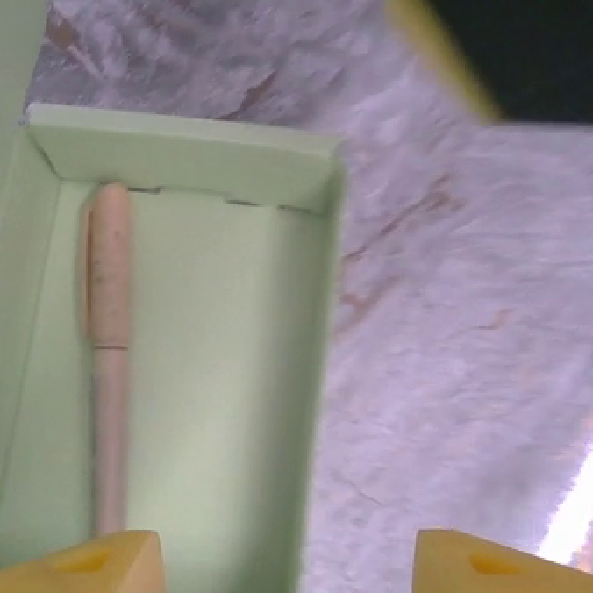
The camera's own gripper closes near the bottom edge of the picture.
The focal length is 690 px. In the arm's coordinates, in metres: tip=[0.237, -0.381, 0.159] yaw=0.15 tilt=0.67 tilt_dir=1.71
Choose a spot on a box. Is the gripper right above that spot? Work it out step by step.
Box: at (218, 360)
Spot straight below the gripper: (284, 506)
Gap right in the image ≈ -0.023 m
Gap up in the image ≈ 0.050 m
Image right, in the arm's axes = (cos(yaw), sin(yaw)) = (cos(0.15), sin(0.15)) = (0.989, 0.149)
Image up, in the arm's axes = (-sin(yaw), cos(yaw)) = (-0.149, 0.989)
Move = gap right · image right + gap up · image up = -0.023 · (0.989, 0.149) + 0.050 · (-0.149, 0.989) = (-0.030, 0.046) m
Goal = tip + move = (0.237, -0.381) + (-0.030, 0.046) = (0.207, -0.335) m
Distance to move = √((-0.030)² + 0.046²) = 0.055 m
Lined up (within 0.02 m)? 0.055 ≥ 0.02, so no
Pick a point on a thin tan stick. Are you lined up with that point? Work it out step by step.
Thin tan stick: at (111, 348)
Spot straight below the gripper: (284, 506)
Gap right in the image ≈ -0.059 m
Gap up in the image ≈ 0.053 m
Image right, in the arm's axes = (cos(yaw), sin(yaw)) = (cos(0.15), sin(0.15)) = (0.989, 0.149)
Image up, in the arm's axes = (-sin(yaw), cos(yaw)) = (-0.149, 0.989)
Move = gap right · image right + gap up · image up = -0.059 · (0.989, 0.149) + 0.053 · (-0.149, 0.989) = (-0.066, 0.044) m
Goal = tip + move = (0.237, -0.381) + (-0.066, 0.044) = (0.171, -0.337) m
Distance to move = √((-0.066)² + 0.044²) = 0.079 m
Lined up (within 0.02 m)? 0.079 ≥ 0.02, so no
